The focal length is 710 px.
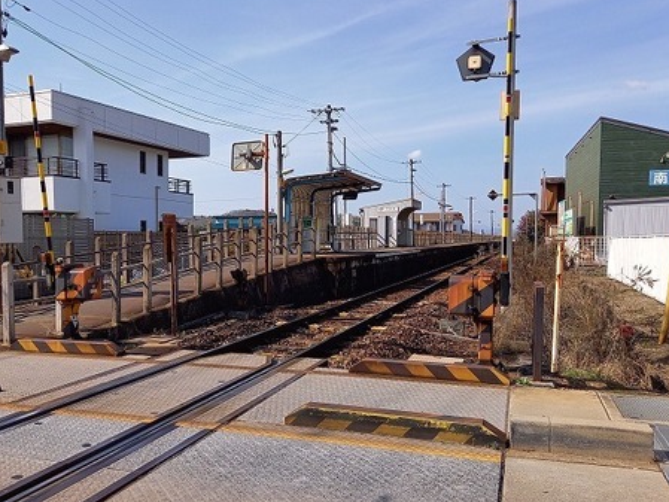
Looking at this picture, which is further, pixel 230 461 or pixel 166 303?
pixel 166 303

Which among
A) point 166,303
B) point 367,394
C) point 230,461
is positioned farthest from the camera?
point 166,303

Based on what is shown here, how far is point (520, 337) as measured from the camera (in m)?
11.6

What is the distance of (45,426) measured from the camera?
5592 millimetres

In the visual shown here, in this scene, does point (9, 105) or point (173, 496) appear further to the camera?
point (9, 105)

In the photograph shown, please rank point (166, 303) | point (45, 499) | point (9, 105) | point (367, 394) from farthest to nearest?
point (9, 105) → point (166, 303) → point (367, 394) → point (45, 499)

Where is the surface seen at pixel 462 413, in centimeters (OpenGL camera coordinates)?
(109, -138, -608)

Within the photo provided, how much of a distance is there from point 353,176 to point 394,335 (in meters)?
15.9

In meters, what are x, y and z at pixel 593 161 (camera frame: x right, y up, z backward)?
(14.85, 5.10, -41.98)

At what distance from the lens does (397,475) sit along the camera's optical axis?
4573 mm

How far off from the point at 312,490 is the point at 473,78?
27.3 feet

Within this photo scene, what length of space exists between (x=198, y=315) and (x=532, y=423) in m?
10.4

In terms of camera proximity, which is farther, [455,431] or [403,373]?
[403,373]

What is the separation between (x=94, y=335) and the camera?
35.6 feet

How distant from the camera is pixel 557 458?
4990 mm

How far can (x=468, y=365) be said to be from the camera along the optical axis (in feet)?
24.6

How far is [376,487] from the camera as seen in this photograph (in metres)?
4.35

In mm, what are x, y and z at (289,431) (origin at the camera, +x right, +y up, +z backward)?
(-352, -1420, -5542)

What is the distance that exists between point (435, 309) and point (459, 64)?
8.87m

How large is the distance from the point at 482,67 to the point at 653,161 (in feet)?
104

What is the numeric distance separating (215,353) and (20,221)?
5.71m

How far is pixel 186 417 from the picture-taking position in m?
5.90

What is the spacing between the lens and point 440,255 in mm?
44388
